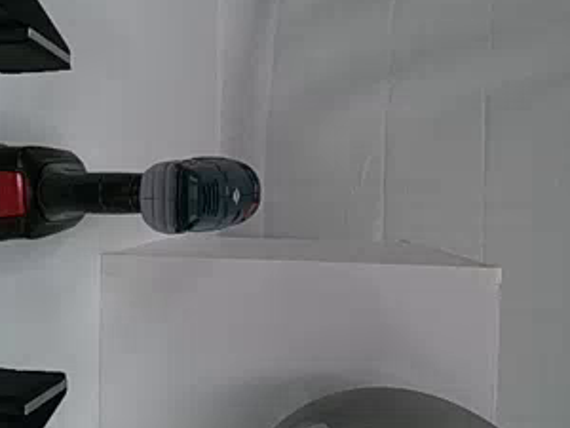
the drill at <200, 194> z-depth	23 cm
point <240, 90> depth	98 cm
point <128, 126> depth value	49 cm
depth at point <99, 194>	26 cm
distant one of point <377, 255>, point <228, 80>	point <228, 80>
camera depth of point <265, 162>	98 cm
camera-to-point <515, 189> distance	96 cm
